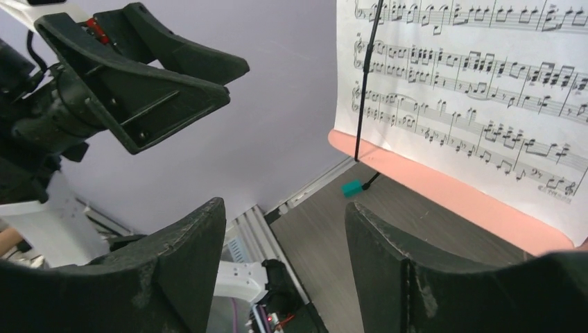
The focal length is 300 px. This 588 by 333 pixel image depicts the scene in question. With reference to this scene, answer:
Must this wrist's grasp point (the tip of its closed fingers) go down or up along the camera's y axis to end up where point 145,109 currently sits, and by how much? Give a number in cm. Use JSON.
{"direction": "up", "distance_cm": 6.1}

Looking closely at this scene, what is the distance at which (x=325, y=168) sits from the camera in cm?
93.2

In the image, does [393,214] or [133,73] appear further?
[393,214]

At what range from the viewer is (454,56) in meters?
0.19

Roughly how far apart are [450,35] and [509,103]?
5.6cm

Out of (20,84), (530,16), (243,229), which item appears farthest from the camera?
(243,229)

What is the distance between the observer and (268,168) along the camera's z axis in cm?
84.0

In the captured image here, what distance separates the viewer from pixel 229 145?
29.19 inches

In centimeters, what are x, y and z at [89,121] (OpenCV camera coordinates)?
(-16.4, -4.0, 24.2)

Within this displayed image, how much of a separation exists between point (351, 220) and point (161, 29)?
0.25 metres

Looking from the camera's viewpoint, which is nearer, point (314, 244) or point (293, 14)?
point (293, 14)

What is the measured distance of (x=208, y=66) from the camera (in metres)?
0.28

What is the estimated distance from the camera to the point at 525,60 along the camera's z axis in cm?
16.1

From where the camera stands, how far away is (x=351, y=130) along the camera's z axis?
0.30m

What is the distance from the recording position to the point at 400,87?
234 mm

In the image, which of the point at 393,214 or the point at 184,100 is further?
the point at 393,214

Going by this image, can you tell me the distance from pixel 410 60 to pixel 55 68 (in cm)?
27.2

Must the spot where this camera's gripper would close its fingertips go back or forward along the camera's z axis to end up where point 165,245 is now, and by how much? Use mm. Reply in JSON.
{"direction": "back", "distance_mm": 61}

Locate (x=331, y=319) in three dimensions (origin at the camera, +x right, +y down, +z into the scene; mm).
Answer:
(89, 320, 640)

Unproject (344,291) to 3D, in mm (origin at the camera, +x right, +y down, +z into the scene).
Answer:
(120, 270, 665)

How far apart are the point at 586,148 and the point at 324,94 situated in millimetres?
646

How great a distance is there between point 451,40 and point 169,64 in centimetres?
23.3

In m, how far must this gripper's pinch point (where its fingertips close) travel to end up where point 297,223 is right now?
0.69

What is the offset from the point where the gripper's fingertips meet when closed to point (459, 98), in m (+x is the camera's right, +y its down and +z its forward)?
(0.117, -0.066, 0.051)

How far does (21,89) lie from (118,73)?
0.11 meters

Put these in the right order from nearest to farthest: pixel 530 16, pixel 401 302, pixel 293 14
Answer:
pixel 401 302 → pixel 530 16 → pixel 293 14

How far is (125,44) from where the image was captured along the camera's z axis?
24.9 centimetres
